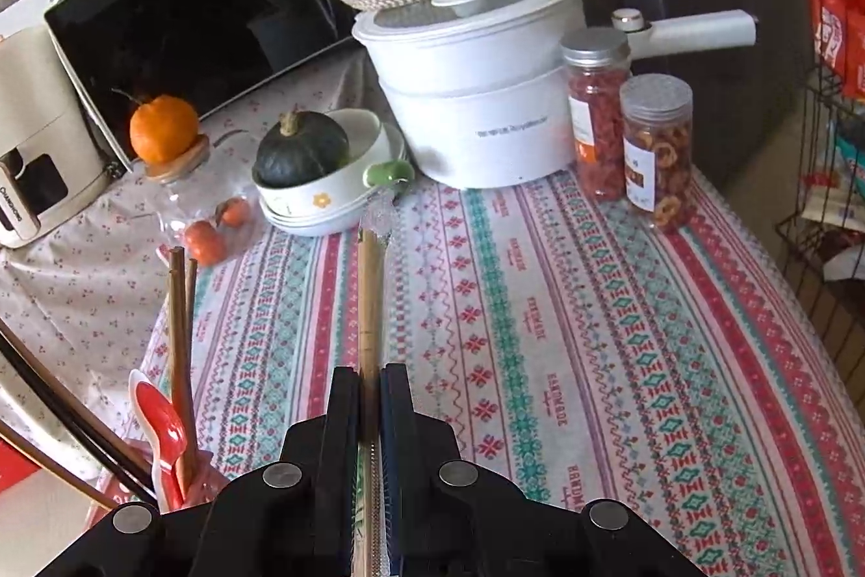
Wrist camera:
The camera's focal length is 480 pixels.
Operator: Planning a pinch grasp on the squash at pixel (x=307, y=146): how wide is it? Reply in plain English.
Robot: Close to 9.7 cm.
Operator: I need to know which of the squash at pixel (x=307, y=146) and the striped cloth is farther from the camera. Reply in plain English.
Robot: Probably the squash.
